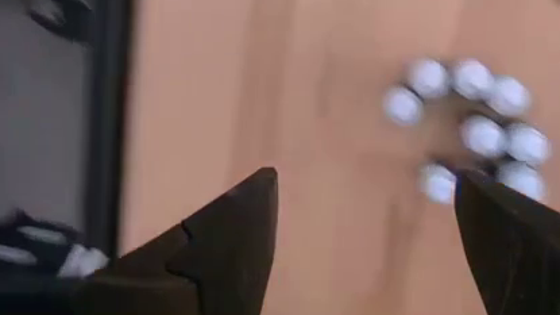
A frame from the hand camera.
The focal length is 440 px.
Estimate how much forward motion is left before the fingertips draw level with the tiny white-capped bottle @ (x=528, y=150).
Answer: The tiny white-capped bottle @ (x=528, y=150): 9.3 centimeters.
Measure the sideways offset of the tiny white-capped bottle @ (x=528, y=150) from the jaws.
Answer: For the tiny white-capped bottle @ (x=528, y=150): 8.2 centimeters to the right.
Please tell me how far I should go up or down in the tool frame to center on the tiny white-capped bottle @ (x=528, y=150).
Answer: The up/down move of the end effector in its own frame that lines it up with the tiny white-capped bottle @ (x=528, y=150) is 2.8 centimeters down.
